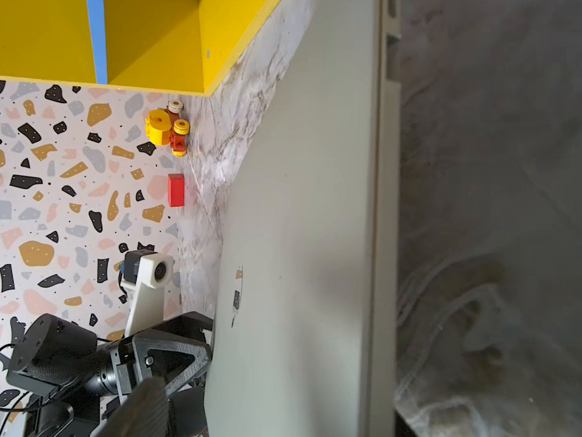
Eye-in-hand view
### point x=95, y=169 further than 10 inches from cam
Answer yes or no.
yes

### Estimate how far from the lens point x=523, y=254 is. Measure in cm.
12.0 centimeters

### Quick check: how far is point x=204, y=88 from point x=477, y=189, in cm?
37.7 centimeters

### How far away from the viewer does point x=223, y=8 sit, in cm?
34.1 centimeters

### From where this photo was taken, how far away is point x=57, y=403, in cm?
33.6 centimeters

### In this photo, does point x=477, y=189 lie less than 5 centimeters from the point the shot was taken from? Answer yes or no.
no

